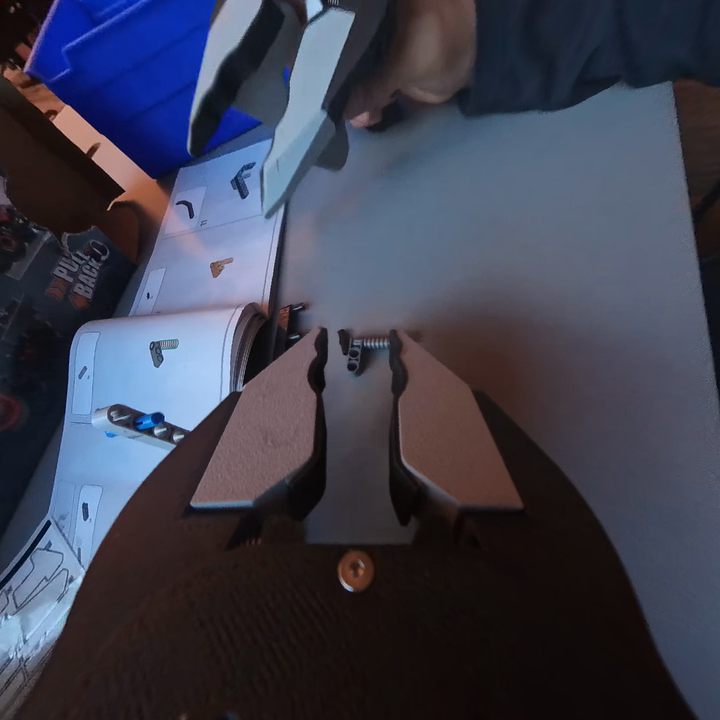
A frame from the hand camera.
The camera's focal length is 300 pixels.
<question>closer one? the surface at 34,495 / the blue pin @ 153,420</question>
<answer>the blue pin @ 153,420</answer>
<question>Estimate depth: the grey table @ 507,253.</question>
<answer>about 7.1 inches</answer>
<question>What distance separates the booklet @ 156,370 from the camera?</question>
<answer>about 7.1 inches</answer>
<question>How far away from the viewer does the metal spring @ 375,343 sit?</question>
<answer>about 6.8 inches</answer>
